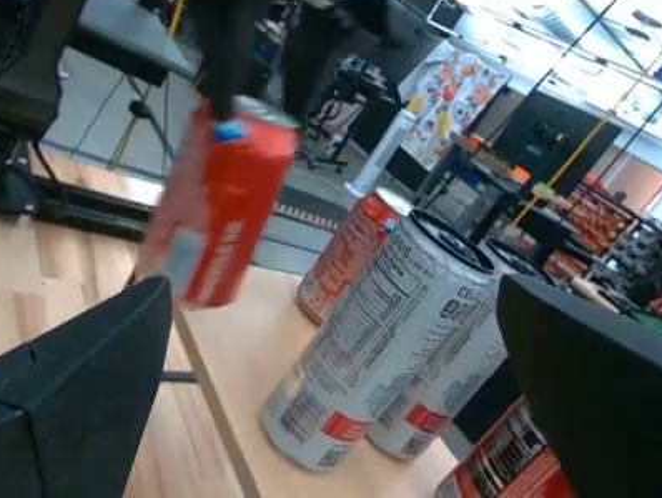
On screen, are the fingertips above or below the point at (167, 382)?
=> above
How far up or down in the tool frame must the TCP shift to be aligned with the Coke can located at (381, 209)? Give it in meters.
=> 0.108 meters down
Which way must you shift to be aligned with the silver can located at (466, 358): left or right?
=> right
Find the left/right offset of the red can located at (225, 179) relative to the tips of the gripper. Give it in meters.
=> 0.046 meters to the left
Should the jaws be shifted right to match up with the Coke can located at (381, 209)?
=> yep
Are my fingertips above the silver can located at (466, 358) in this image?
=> yep
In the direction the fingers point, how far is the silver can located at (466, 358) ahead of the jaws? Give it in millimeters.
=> 185 millimeters
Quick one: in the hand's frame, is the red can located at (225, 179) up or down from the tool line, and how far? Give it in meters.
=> 0.037 meters down
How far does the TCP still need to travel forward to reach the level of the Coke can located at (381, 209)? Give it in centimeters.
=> 32.2 centimeters
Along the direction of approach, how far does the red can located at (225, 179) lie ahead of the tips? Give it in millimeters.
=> 186 millimeters
